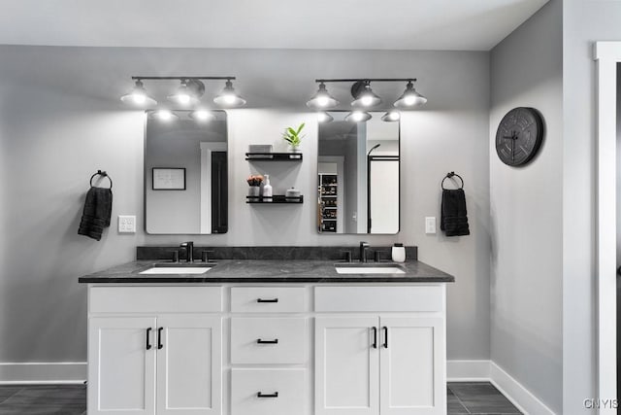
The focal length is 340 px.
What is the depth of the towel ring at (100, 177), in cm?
251.4
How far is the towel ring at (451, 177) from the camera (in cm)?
258.0
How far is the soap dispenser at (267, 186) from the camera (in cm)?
244.7
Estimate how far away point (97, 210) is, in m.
2.430
